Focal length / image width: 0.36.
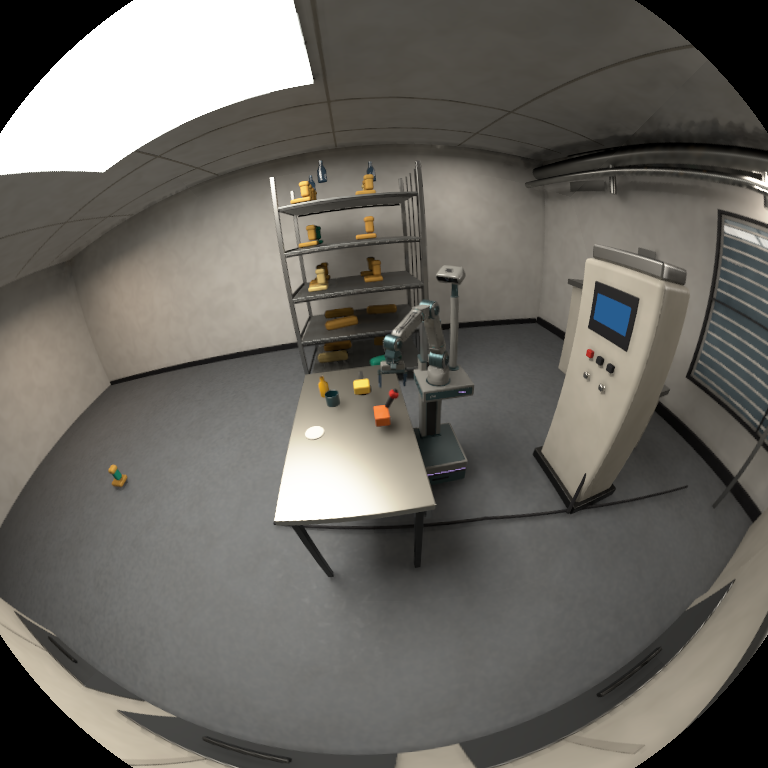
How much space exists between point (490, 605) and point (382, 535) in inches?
35.69

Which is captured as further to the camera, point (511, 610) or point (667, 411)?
point (667, 411)

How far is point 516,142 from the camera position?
2.737 m

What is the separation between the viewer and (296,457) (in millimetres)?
1358

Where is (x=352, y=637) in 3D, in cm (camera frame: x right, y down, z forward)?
(-18.6, 149.4, 113.7)

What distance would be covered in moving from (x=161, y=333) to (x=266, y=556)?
5120 millimetres

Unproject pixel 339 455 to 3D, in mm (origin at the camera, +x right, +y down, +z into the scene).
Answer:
(-225, 362, 1356)

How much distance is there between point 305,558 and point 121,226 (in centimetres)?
645.4

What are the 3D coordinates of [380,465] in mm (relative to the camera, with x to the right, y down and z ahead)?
(-17, 389, 1280)

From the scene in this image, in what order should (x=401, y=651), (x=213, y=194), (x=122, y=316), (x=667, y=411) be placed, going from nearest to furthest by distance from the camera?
(x=401, y=651)
(x=667, y=411)
(x=213, y=194)
(x=122, y=316)

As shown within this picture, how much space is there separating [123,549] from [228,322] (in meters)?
4.102

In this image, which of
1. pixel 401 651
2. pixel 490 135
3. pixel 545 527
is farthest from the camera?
pixel 490 135

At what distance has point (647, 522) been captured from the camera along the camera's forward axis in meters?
1.329

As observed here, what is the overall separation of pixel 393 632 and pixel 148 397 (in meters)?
5.297

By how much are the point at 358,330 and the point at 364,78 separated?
108.86 inches

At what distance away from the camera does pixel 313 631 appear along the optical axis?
116.3 cm

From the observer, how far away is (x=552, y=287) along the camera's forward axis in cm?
443.7

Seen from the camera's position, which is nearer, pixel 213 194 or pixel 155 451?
pixel 155 451

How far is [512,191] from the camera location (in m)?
3.765

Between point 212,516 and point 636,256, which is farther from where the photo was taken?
point 212,516

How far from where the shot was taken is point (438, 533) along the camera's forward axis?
1.746 m

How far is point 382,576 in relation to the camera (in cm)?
150.0

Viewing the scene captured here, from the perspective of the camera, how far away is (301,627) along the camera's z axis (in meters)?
1.180
